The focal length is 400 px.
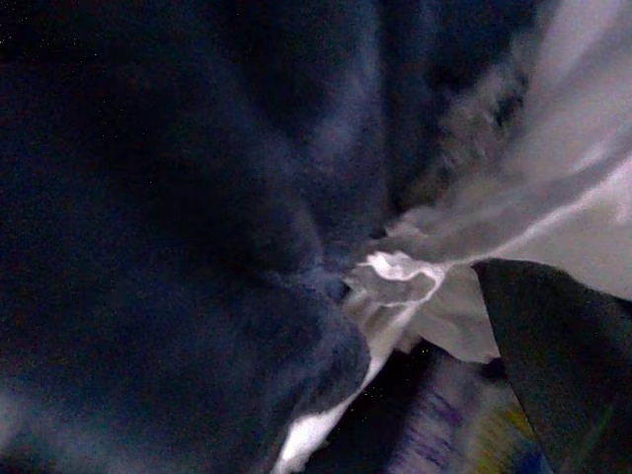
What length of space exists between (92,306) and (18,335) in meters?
0.013

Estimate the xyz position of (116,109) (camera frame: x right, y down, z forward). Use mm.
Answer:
(-25, -16, 51)

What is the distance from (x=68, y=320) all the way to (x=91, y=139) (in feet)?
0.071

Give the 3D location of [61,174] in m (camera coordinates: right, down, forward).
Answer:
(-0.029, -0.007, 0.046)

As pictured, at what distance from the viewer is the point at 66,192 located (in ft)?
0.152

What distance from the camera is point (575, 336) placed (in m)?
0.070

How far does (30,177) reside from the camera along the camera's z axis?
4.4cm

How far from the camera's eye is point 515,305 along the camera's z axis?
0.265 feet

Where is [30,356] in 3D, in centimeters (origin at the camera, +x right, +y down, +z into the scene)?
(-3.1, 1.3, 4.4)

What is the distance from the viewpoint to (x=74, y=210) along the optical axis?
47 mm

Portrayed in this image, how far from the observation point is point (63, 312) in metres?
0.045

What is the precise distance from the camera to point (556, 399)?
0.068 meters

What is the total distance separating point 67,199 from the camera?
0.046 meters

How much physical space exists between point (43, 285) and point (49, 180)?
1.2 cm

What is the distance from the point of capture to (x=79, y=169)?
0.048m
